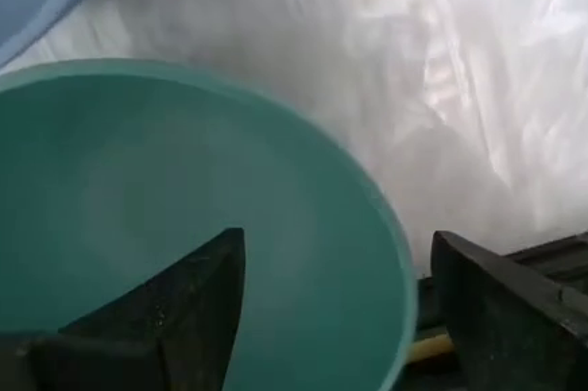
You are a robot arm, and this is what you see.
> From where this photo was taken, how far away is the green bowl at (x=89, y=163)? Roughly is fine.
163 millimetres
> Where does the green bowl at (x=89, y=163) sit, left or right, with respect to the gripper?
Left
